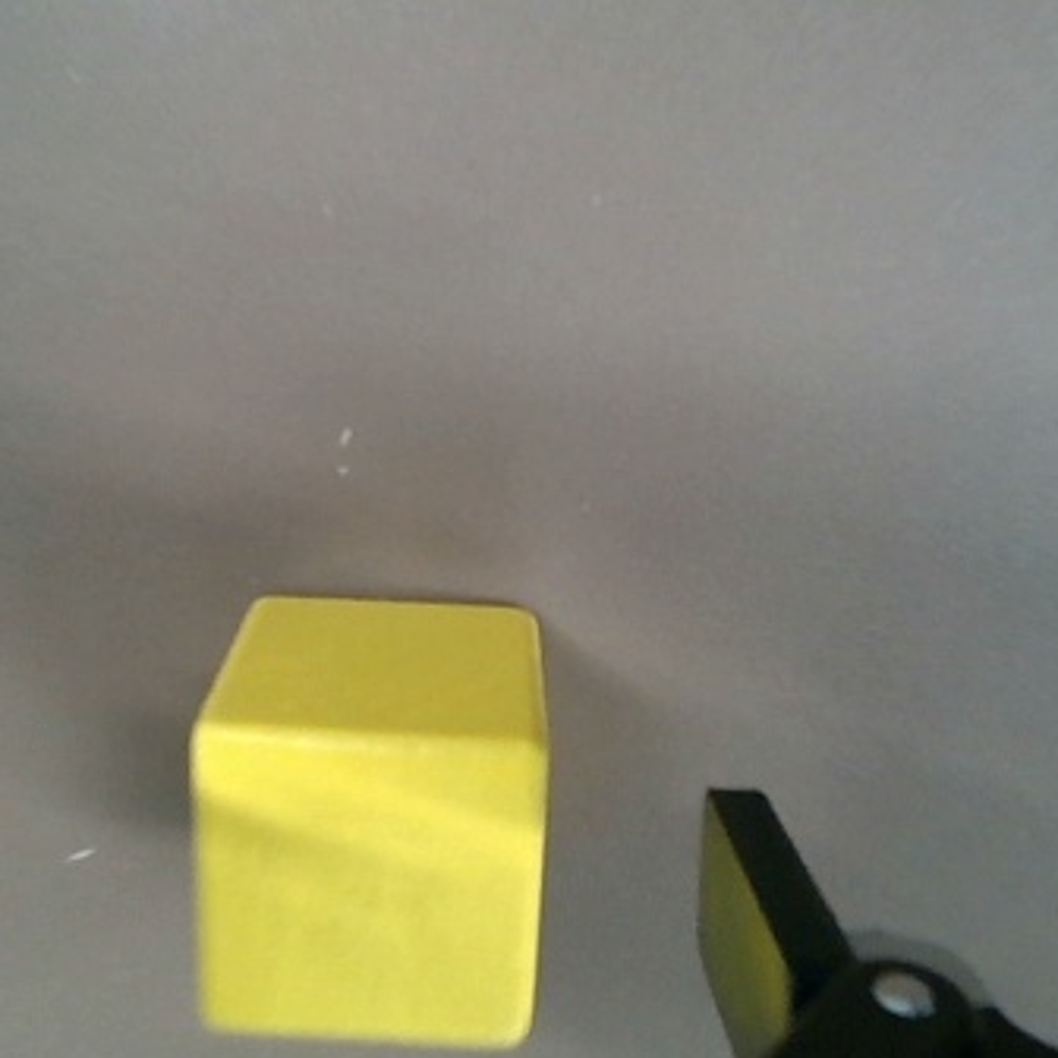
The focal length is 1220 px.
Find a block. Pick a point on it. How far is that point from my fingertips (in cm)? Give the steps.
Where the fingertips would meet: pixel (356, 820), depth ~ 16.4 cm
Block: pixel (369, 741), depth ~ 16.3 cm
Ahead = object depth - fingertip depth = 16.3 - 16.4 = -0.1 cm
Right of the fingertips ~ 0.2 cm
Down from the fingertips ~ -1.1 cm
Distance = sqrt(ahead**2 + right**2 + down**2) = sqrt((-0.1)**2 + 0.2**2 + (-1.1)**2) = 1.1 cm
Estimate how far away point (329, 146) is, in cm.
19.3
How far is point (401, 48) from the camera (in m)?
0.19
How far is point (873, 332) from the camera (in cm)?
19.5
